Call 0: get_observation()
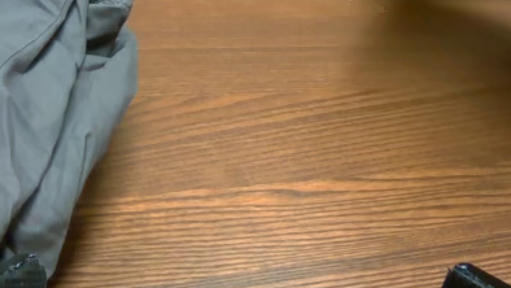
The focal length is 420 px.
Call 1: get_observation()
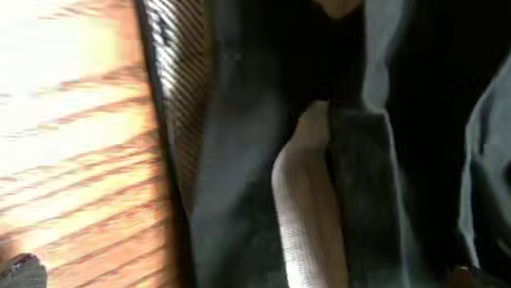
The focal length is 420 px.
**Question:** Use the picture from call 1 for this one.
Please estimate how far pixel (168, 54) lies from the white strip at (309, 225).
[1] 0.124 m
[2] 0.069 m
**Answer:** 2

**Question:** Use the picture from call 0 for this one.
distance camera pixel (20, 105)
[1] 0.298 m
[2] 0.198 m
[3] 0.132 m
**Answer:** 2

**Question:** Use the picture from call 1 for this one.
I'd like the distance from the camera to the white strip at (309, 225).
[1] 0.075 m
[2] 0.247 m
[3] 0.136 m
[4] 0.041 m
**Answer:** 3

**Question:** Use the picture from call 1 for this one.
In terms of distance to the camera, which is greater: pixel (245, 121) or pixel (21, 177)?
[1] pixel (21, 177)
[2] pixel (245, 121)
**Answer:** 2

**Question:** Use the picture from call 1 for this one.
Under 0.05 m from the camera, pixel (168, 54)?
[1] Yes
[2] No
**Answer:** 2

